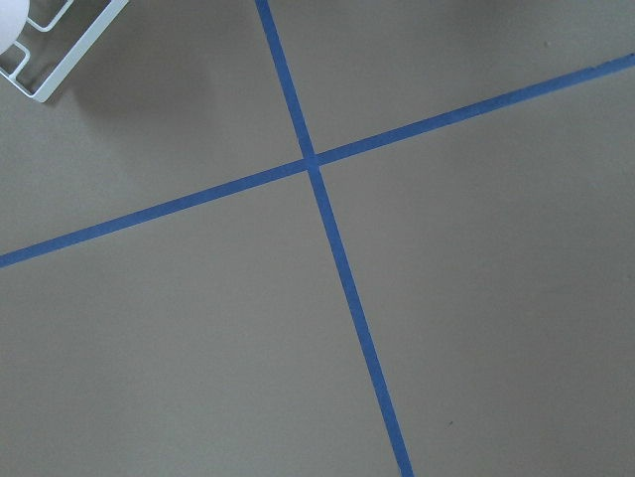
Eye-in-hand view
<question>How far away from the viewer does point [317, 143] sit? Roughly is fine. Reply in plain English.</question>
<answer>The depth is 15 inches.</answer>
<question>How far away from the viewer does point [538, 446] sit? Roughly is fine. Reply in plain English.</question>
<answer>The depth is 14 inches.</answer>
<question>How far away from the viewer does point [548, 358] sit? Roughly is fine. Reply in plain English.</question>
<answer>The depth is 14 inches.</answer>
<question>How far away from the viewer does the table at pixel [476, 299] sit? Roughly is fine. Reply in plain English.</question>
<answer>The depth is 14 inches.</answer>
